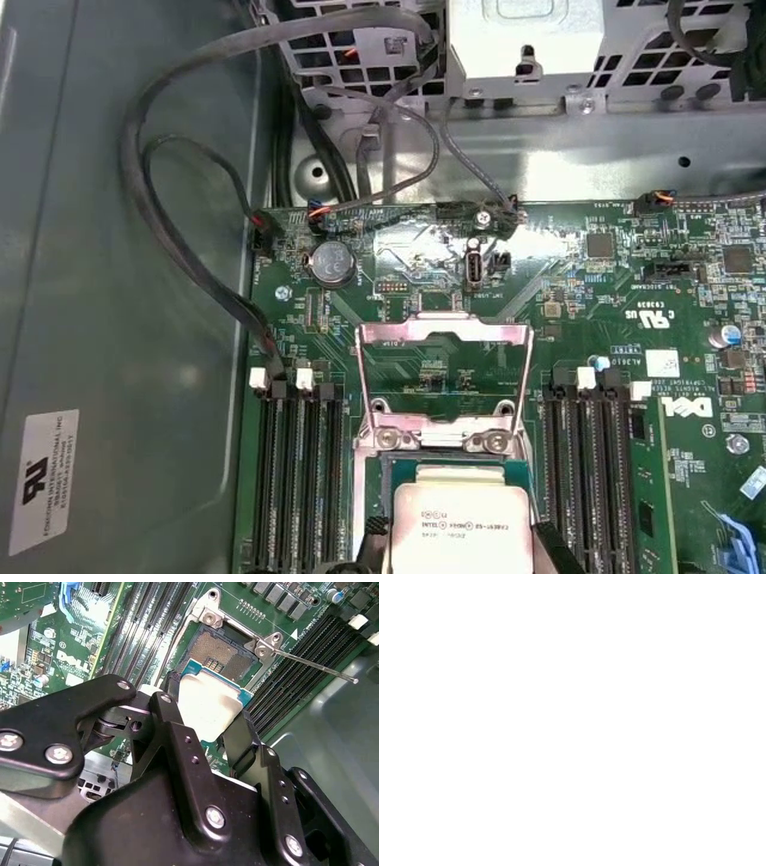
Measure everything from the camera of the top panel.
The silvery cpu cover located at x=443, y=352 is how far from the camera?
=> 8.4in
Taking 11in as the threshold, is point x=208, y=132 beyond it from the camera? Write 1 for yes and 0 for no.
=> 0
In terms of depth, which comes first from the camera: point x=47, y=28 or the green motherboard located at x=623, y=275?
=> Point x=47, y=28
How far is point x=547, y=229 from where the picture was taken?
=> 8.6in
